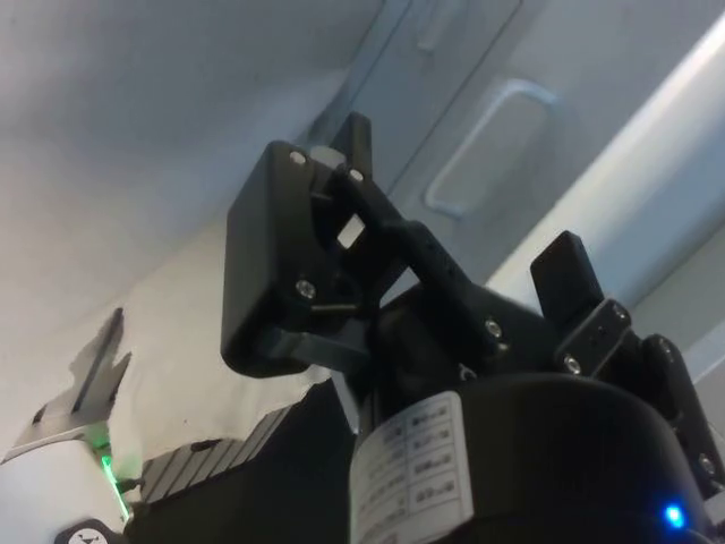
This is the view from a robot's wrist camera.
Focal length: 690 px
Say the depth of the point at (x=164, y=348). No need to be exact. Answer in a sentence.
The point at (x=164, y=348) is at a depth of 28 inches.
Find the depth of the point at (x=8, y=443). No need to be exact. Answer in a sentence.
Looking through the camera, the point at (x=8, y=443) is about 25 inches away.
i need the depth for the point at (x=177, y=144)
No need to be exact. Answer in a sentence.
Relative to the camera, the point at (x=177, y=144) sits at a depth of 20 inches.
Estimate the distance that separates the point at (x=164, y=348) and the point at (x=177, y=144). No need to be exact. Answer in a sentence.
The real-world distance between the point at (x=164, y=348) and the point at (x=177, y=144) is approximately 11 inches.
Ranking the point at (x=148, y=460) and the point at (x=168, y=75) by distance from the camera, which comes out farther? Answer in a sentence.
Measured from the camera, the farther of the point at (x=148, y=460) and the point at (x=168, y=75) is the point at (x=148, y=460).
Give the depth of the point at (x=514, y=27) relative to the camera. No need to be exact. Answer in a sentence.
The distance between the camera and the point at (x=514, y=27) comes out to 18 inches.
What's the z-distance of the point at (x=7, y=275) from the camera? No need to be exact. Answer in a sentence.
The z-distance from the camera to the point at (x=7, y=275) is 20 inches.
